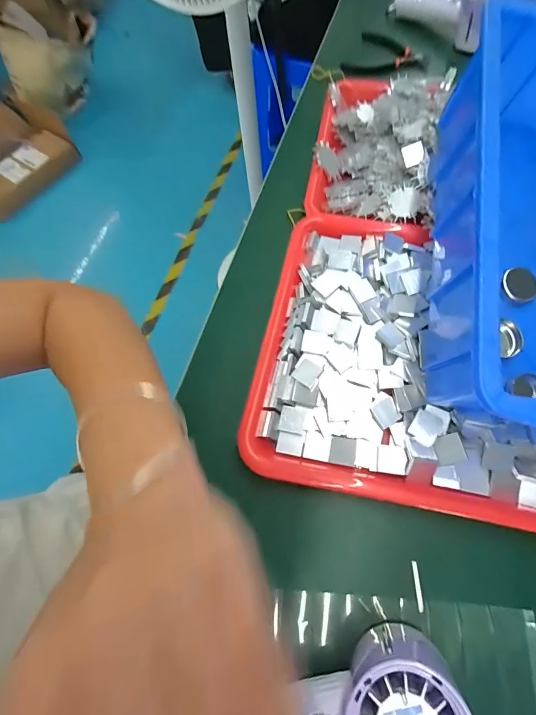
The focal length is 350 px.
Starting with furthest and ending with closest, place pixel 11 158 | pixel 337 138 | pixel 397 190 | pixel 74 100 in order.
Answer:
pixel 74 100 > pixel 11 158 > pixel 337 138 > pixel 397 190

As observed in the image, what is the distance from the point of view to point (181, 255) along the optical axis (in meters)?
1.325

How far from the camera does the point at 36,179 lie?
1.449 metres

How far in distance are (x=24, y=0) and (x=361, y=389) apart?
2525 millimetres

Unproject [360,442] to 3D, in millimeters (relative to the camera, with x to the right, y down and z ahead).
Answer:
(77, 68, 279)

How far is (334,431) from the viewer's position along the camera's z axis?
0.283 m

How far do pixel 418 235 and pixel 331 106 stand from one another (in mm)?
230

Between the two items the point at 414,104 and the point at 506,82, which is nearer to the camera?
the point at 506,82

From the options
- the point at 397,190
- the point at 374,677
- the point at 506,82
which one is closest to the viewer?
the point at 374,677

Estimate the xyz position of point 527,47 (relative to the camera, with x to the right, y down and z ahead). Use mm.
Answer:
(198, -235, 235)

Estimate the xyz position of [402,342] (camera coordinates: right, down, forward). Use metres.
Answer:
(0.118, -0.013, 0.290)

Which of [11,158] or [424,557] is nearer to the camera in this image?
[424,557]

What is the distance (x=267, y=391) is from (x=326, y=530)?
11.4 cm

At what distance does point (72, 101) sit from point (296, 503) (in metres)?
2.015

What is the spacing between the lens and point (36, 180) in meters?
1.451

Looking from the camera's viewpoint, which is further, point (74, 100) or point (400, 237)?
point (74, 100)

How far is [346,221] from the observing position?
1.146 feet

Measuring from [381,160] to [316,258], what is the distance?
14.9 centimetres

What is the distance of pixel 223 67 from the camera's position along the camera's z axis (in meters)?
1.473

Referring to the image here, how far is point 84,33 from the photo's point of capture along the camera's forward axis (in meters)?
1.388

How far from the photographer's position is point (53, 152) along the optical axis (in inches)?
55.75

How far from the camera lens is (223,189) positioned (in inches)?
55.32

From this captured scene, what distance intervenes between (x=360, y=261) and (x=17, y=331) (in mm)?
283
